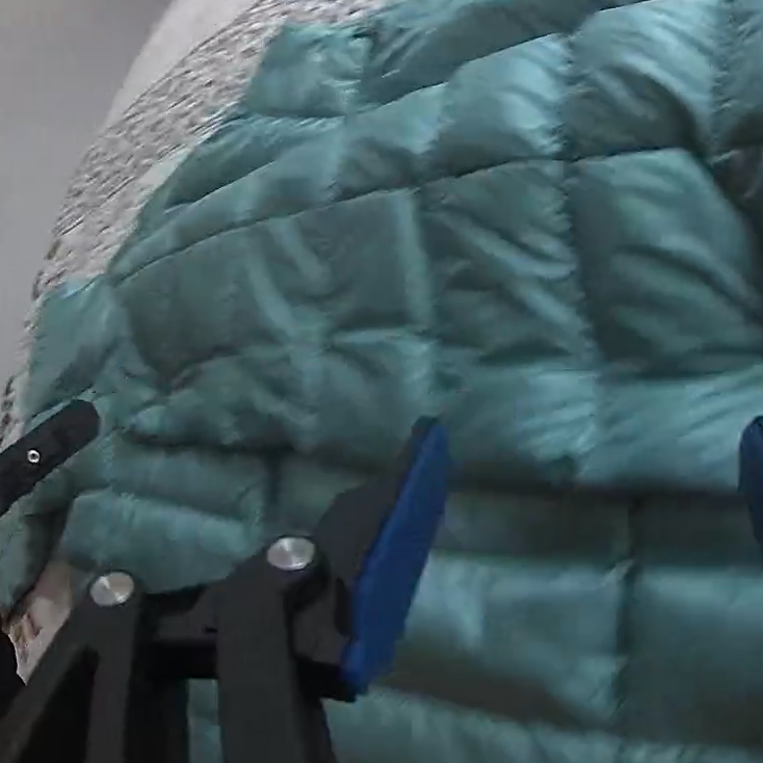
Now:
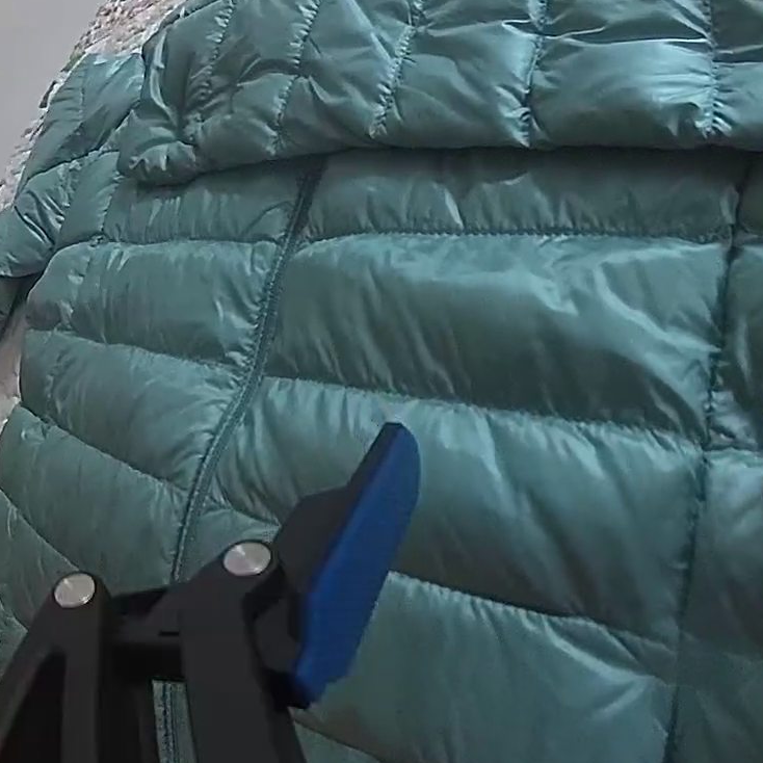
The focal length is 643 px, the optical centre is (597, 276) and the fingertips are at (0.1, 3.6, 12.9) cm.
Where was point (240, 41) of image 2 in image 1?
[184, 316]
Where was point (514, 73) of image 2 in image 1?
[414, 398]
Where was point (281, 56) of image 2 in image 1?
[220, 339]
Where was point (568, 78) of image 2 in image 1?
[459, 416]
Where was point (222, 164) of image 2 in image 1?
[201, 439]
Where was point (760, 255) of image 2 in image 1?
[654, 588]
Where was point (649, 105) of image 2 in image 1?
[530, 460]
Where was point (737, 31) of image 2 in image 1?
[617, 345]
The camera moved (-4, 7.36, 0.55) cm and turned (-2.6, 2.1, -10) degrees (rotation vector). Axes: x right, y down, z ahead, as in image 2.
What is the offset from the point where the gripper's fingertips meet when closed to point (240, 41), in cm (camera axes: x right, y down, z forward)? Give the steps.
Same point in image 1: (184, 316)
Lens distortion: too large to triangulate
Depth: about 22.7 cm
Right of the camera: about -15.1 cm
Down from the camera: about -9.9 cm
From the fingertips = (right, down, depth) - fingertips = (-15.1, -9.9, 22.7) - (0.1, 3.6, 12.9) = (-15.2, -13.5, 9.8) cm
Between the fingers? no
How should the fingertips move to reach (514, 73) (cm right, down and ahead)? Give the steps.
Same point in image 1: (414, 398)
Lens distortion: small
With the camera's turn undone = (414, 398) rotated by (2.6, -2.1, 10) degrees = (374, 334)
Parallax in y = 334 - 73 = 261 px
Pixels from centre = 334 - 276 = 58 px
Depth = (focal length * move down - pixels from centre * move ahead) / parallax = (643 * 7.36 - 58 * 0.55) / 261 = (4732.48 - 31.9) / 261 = 4700.58 / 261 = 18.0 cm
Right of the camera: about -2.4 cm
Down from the camera: about -5.9 cm
From the fingertips = (right, down, depth) - fingertips = (-2.4, -5.9, 18.0) - (0.1, 3.6, 12.9) = (-2.5, -9.5, 5.1) cm
Between the fingers? no
